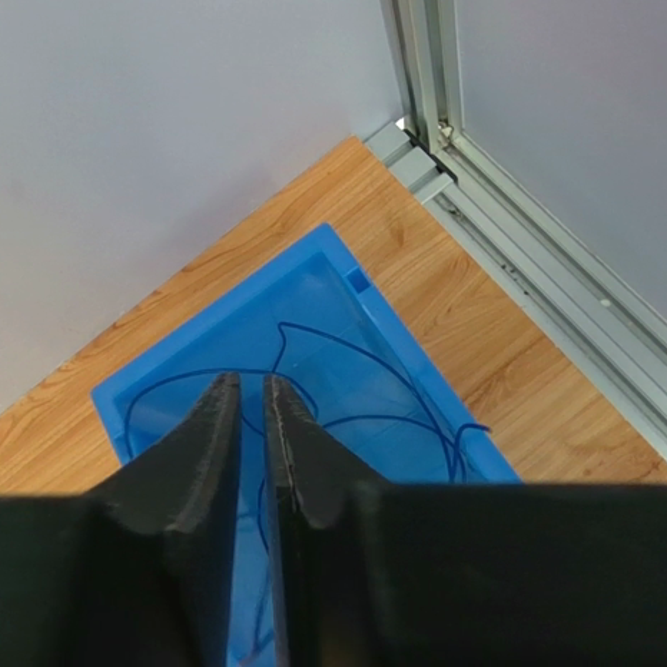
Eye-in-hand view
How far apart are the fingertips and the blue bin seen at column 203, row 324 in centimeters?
16.9cm
